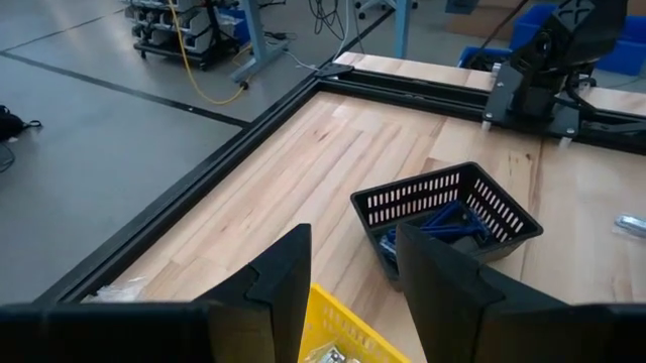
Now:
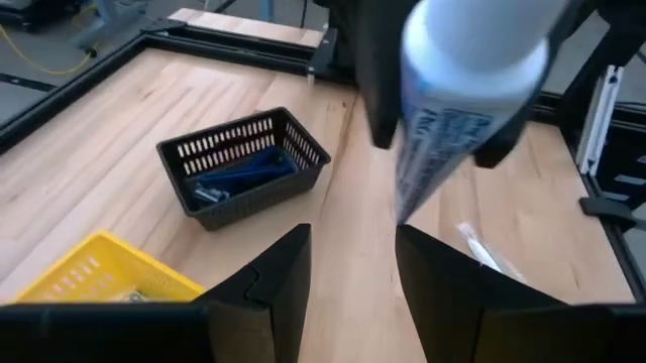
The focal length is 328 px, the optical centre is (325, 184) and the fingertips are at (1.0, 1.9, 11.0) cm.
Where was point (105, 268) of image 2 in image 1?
[307, 318]
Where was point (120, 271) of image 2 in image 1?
[319, 323]
